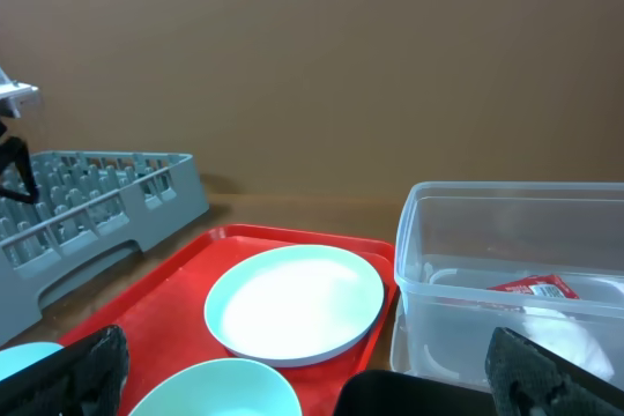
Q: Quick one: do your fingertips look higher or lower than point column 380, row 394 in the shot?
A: higher
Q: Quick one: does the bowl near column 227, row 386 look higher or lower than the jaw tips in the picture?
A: lower
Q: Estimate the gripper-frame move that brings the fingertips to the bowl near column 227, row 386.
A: 0.060 meters left / 0.166 meters down / 0.125 meters forward
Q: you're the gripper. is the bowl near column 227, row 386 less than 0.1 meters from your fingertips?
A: no
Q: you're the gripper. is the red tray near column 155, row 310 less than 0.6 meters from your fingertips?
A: yes
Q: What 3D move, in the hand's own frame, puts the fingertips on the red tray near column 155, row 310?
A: 0.173 meters left / 0.209 meters down / 0.261 meters forward
